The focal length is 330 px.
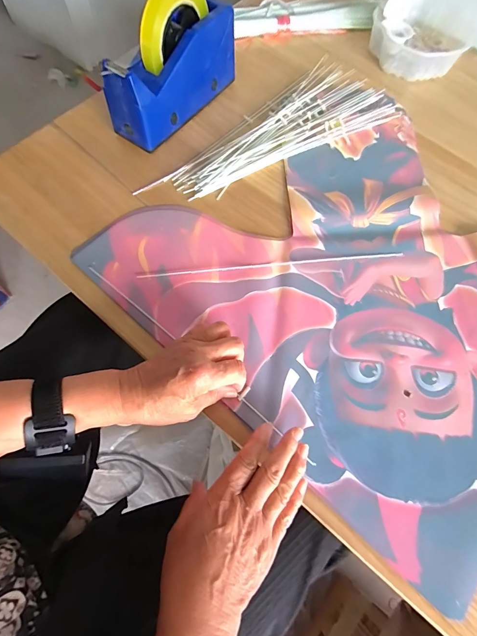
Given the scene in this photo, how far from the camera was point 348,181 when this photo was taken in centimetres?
45.4

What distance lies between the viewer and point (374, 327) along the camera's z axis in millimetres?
379

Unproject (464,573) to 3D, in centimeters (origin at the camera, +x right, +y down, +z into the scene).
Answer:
(20.6, 23.3, 29.4)

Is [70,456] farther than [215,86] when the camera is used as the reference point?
No

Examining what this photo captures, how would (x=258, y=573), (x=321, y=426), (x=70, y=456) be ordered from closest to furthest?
(x=258, y=573) < (x=70, y=456) < (x=321, y=426)

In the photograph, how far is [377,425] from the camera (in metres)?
0.340

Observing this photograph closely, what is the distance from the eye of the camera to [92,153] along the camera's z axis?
0.461 m

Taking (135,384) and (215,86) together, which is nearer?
(135,384)

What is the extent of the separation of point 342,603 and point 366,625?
0.327 feet

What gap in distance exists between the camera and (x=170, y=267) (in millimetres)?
395

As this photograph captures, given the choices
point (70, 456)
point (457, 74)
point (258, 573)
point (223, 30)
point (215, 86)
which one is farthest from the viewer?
point (457, 74)

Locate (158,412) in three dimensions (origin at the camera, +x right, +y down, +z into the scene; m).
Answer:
(-0.070, 0.083, 0.283)

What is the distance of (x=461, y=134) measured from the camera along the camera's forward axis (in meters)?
0.554

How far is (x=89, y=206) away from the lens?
0.427m

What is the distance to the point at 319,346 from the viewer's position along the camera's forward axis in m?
0.366

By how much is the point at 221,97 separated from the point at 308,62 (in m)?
0.171

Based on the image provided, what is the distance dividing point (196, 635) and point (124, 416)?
6.19 inches

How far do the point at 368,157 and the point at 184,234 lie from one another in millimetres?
293

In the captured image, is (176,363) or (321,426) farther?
(321,426)

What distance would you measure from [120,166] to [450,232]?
1.481ft

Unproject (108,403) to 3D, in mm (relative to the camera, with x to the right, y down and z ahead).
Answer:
(-110, 73, 273)

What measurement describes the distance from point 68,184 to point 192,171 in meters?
0.166

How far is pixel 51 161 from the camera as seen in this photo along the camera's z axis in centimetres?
45.3
